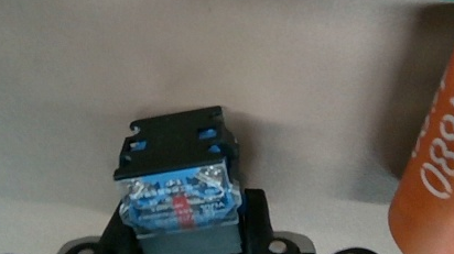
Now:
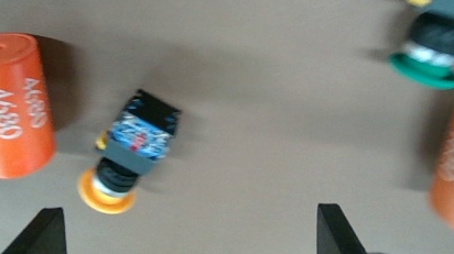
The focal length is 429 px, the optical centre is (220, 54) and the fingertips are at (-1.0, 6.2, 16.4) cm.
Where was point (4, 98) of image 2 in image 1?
out of view
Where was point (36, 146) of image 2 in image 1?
out of view
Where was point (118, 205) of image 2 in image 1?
out of view
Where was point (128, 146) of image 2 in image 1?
out of view
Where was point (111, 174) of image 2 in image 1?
out of view
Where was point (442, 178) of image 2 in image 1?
[417, 188]
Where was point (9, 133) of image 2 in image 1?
out of view
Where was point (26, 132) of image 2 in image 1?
out of view
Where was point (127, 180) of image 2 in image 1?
out of view
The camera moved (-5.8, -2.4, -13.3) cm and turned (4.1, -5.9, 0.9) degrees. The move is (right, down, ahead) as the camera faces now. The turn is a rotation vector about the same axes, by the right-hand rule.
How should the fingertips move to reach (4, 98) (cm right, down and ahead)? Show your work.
Match in image 1: out of view, so can't triangulate
Depth by eye ≈ 24.3 cm
Right of the camera = (x − centre x) × depth / focal length = (4 − 220) × 24.3 / 429 = -12.2 cm
Down from the camera = (y − centre y) × depth / focal length = (98 − 54) × 24.3 / 429 = 2.5 cm
Offset = (right, down, depth) − fingertips = (-12.2, 2.5, 24.3) − (-1.0, 6.2, 16.4) = (-11.2, -3.7, 7.9) cm
Between the fingers? no
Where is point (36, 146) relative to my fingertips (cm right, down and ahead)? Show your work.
Match in image 1: out of view, so can't triangulate
Depth by eye ≈ 26.6 cm
Right of the camera = (x − centre x) × depth / focal length = (36 − 220) × 26.6 / 429 = -11.4 cm
Down from the camera = (y − centre y) × depth / focal length = (146 − 54) × 26.6 / 429 = 5.7 cm
Offset = (right, down, depth) − fingertips = (-11.4, 5.7, 26.6) − (-1.0, 6.2, 16.4) = (-10.4, -0.5, 10.2) cm
Between the fingers? no
